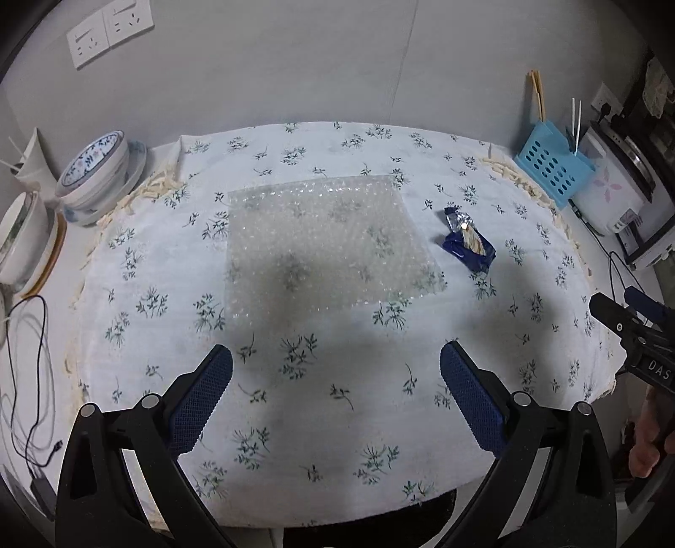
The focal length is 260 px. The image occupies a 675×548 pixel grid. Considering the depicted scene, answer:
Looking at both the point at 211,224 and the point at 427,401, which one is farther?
the point at 211,224

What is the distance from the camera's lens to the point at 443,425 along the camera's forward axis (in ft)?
0.70

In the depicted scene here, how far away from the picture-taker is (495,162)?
40.8cm

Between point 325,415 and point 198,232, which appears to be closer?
point 325,415

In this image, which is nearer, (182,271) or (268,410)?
(268,410)

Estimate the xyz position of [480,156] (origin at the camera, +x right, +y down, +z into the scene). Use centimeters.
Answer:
(29.0, -24.2, 42.0)

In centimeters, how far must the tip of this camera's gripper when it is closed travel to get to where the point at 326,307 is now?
12.9

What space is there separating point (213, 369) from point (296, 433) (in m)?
0.16

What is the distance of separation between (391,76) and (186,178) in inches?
14.44

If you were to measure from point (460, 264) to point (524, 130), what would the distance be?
0.44 m

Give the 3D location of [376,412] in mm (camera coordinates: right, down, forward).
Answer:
(39, 126, 217)

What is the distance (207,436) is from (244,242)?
0.21m

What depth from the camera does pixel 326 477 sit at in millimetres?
185

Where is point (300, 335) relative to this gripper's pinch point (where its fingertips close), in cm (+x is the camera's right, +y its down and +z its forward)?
(-3.3, 2.1, 11.5)

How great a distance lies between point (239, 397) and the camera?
0.697ft

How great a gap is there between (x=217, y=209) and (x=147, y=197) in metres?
0.13

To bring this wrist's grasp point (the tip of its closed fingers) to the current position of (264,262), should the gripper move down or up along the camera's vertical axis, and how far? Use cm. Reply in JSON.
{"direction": "up", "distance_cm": 5.1}

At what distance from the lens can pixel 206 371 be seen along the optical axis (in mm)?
83

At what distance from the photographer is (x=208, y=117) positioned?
1.137ft

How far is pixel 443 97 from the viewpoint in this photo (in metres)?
0.36

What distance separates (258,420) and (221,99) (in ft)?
1.49

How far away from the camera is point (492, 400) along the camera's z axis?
6.5 centimetres

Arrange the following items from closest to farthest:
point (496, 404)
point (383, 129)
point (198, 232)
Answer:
1. point (496, 404)
2. point (198, 232)
3. point (383, 129)

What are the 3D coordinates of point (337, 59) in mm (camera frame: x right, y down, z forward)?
(3, -335, 294)

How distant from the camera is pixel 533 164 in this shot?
392 millimetres

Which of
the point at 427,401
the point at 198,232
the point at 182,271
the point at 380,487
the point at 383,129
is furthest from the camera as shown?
the point at 383,129

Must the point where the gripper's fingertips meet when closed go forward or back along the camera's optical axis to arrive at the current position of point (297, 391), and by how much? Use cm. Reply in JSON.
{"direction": "forward", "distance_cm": 9.1}
